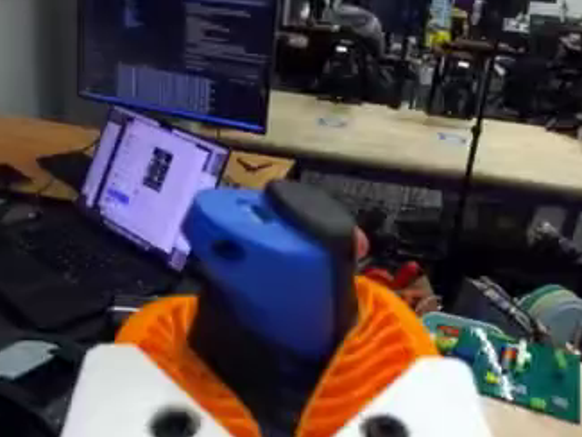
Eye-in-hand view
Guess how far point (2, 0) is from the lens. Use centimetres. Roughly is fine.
298 centimetres.

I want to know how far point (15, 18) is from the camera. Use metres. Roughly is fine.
3.08 metres.

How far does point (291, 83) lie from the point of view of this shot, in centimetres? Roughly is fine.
339 centimetres.

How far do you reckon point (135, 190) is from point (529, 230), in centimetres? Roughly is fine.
192 centimetres.

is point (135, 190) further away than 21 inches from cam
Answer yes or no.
Yes.

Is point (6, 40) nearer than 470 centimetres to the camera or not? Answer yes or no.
Yes.

